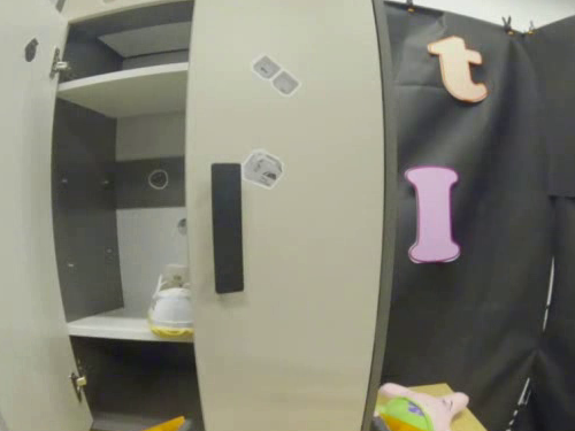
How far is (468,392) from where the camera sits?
1007 millimetres

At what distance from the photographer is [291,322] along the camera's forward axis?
43.3cm

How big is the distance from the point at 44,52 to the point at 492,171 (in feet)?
3.744

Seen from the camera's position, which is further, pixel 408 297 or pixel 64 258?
pixel 408 297

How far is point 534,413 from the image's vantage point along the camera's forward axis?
3.067 feet

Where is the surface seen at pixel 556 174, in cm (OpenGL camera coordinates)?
(85.4, 20.1, -94.0)

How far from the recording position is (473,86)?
98.5 centimetres

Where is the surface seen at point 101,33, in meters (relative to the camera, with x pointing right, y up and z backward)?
(-0.340, 0.420, -0.556)

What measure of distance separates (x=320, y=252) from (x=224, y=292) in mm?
128

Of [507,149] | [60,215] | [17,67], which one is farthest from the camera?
[507,149]

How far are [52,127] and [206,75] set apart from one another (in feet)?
0.916

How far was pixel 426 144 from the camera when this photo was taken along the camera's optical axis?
999mm

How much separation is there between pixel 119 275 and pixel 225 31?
62.0 centimetres

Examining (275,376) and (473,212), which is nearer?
(275,376)

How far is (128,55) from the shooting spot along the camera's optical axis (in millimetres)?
715

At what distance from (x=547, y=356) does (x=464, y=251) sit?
56.4cm

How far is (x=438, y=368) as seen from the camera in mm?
1003

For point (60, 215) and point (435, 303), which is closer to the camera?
point (60, 215)

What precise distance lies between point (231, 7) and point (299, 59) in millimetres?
122

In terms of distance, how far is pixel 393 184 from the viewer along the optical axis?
1.518ft

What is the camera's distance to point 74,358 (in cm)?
47.7

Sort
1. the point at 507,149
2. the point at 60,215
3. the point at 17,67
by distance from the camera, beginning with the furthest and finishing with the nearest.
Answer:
the point at 507,149, the point at 60,215, the point at 17,67

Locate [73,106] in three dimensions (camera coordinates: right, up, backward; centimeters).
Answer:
(-37.2, 24.2, -54.9)
